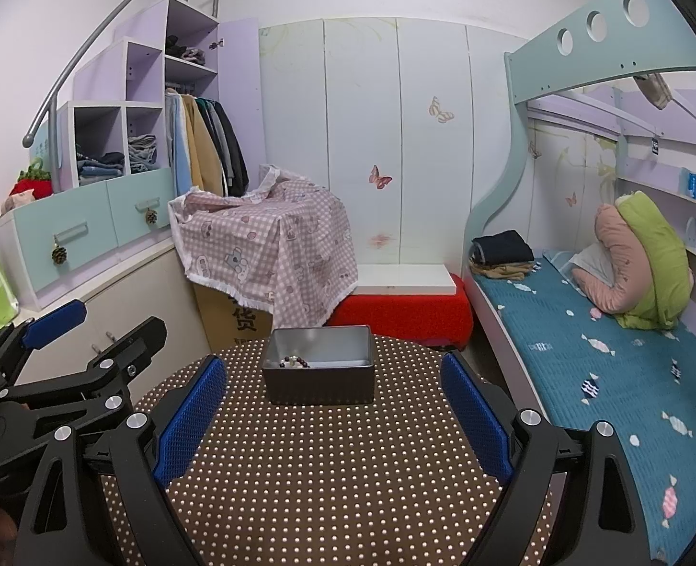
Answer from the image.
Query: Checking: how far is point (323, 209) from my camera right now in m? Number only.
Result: 1.33
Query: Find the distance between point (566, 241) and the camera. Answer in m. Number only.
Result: 1.52
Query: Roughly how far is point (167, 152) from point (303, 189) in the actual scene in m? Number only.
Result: 0.67
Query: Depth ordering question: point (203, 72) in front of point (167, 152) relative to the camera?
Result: No.
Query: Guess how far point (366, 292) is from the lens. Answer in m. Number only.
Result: 1.48
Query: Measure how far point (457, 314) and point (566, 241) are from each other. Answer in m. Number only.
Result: 0.95
